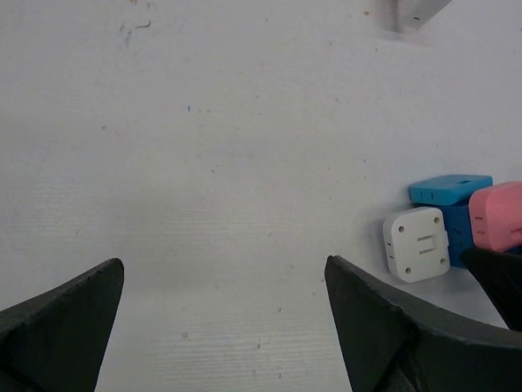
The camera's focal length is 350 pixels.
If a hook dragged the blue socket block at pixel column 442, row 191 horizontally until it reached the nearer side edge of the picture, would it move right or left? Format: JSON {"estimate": "right"}
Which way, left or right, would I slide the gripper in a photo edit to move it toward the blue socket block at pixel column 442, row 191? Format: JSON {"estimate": "right"}
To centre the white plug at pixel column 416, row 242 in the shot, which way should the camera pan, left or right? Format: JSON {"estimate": "right"}
